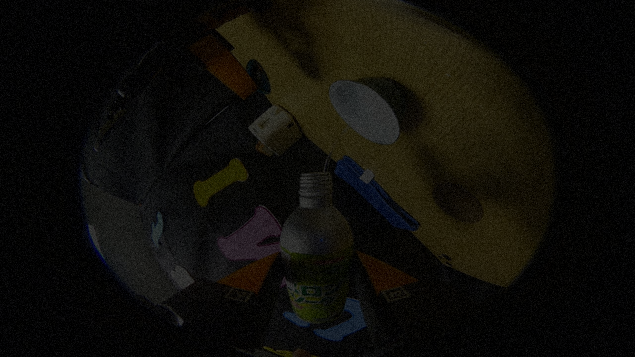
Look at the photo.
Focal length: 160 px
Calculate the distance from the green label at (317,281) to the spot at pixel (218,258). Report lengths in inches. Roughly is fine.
26 inches
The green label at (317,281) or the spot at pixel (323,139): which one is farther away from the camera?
The spot at pixel (323,139)
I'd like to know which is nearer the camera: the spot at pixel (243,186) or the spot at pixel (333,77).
The spot at pixel (333,77)
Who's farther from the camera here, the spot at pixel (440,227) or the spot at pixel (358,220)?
The spot at pixel (358,220)
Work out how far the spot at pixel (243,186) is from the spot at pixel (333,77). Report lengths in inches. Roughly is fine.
24 inches
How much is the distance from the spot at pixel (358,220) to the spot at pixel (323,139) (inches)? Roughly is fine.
14 inches
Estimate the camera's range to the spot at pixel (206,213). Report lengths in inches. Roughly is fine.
23 inches
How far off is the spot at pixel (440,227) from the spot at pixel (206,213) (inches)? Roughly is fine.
34 inches
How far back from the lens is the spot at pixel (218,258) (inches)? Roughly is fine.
20 inches
